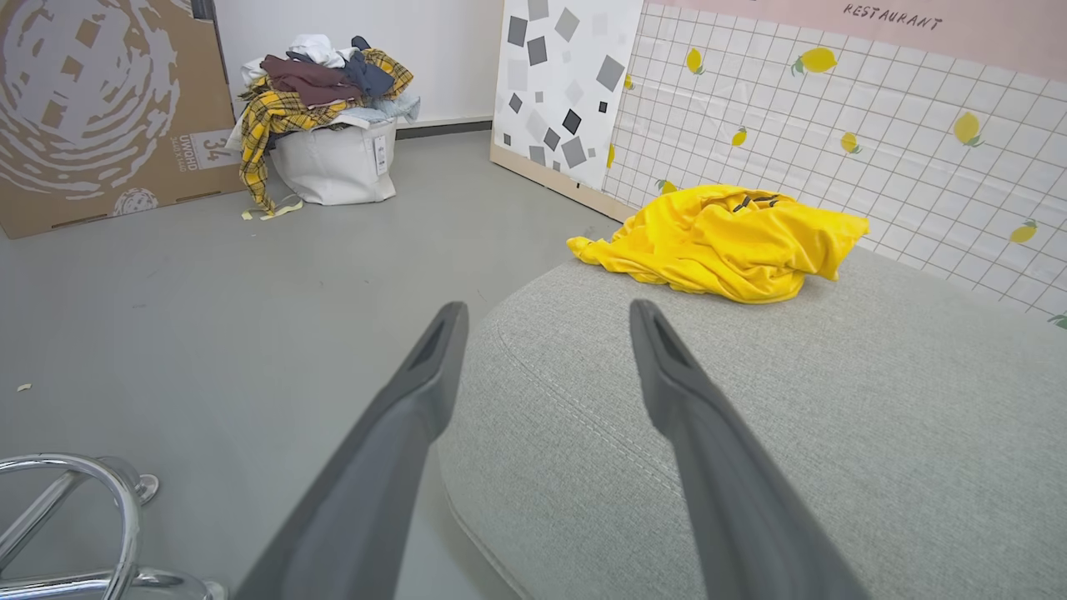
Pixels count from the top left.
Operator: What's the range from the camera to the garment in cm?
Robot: About 35.8 cm.
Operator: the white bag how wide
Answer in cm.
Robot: About 21.2 cm.
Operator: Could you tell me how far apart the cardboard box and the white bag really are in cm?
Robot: About 50.9 cm.
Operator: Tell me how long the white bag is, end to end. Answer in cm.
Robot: About 33.2 cm.
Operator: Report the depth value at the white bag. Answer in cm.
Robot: About 108.5 cm.
